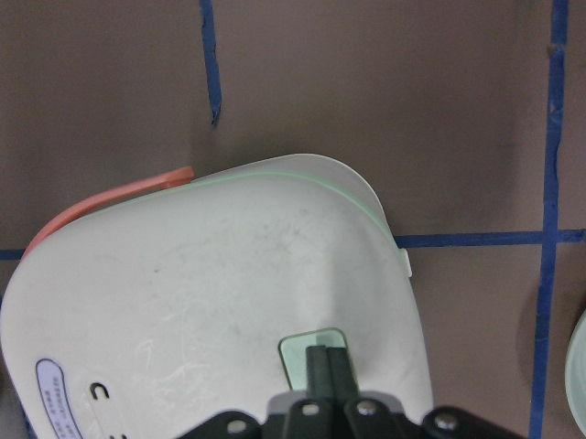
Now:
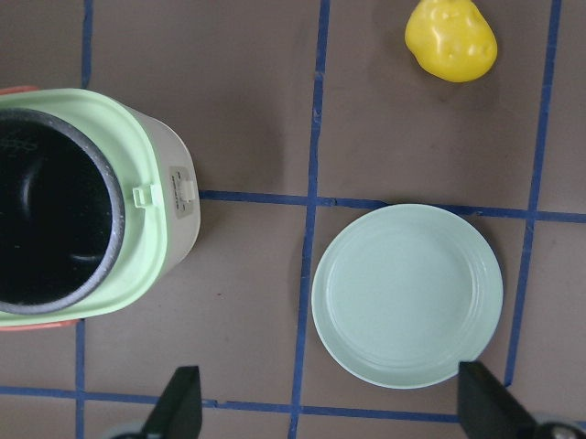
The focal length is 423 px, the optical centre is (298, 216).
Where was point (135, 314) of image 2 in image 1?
hidden
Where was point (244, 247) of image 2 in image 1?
[452, 306]
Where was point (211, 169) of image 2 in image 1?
[399, 208]
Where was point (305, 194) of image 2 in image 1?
[539, 228]
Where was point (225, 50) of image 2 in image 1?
[408, 35]
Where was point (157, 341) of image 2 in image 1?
hidden
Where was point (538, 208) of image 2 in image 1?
out of view
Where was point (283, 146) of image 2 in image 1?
[503, 164]
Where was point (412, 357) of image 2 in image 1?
out of view
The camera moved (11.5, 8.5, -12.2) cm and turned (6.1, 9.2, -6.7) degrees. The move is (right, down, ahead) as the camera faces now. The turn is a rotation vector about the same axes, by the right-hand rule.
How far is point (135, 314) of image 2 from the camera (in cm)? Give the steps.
Match in image 1: hidden, so can't triangulate
Estimated depth: about 47.2 cm
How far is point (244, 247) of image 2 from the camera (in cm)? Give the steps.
Match in image 1: (452, 306)
Lens distortion: small
Without the rotation = (452, 306) rotated by (-6.1, -9.2, 6.7) degrees = (368, 363)
Parallax in x = 368 - 244 = 124 px
Pixels from centre = 368 - 298 = 70 px
Depth = (focal length * move right - pixels from centre * move ahead) / parallax = (423 * 11.5 - 70 * (-12.2)) / 124 = (4864.5 - (-854)) / 124 = 5718.5 / 124 = 46.1 cm
